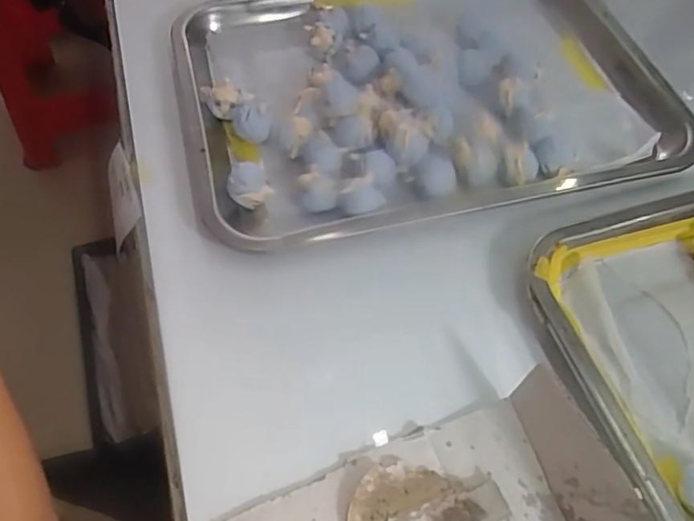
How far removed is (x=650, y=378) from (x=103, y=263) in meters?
1.095

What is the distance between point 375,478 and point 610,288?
0.618ft

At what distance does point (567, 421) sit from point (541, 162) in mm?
194

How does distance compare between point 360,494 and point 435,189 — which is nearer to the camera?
point 360,494

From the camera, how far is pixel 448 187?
40.8cm

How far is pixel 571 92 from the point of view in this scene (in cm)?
45.7

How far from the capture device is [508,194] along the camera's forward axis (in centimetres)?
40.2

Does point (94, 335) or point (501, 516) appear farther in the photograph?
point (94, 335)

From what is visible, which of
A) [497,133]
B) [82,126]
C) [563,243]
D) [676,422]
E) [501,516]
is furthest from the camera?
[82,126]

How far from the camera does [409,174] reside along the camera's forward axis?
40.6cm

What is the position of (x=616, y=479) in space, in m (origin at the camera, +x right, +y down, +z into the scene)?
(0.119, 0.096, 0.265)

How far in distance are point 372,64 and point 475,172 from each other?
0.128 m

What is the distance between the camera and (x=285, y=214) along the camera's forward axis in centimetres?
40.9

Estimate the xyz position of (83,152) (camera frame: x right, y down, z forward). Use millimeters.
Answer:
(-631, -258, 1473)

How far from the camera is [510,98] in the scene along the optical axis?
0.438 m

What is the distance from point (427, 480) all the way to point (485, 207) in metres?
0.178

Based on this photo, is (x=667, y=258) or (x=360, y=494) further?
(x=667, y=258)

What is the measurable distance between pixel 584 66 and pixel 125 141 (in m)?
0.356

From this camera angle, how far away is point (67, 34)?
4.497 feet

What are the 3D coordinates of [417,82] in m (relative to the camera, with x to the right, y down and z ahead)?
(0.050, -0.125, 0.428)

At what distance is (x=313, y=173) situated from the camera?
39.6 cm

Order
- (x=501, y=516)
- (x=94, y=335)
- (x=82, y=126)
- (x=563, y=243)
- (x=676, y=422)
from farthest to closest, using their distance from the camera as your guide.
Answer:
1. (x=82, y=126)
2. (x=94, y=335)
3. (x=563, y=243)
4. (x=676, y=422)
5. (x=501, y=516)

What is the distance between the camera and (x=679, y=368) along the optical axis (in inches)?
13.52
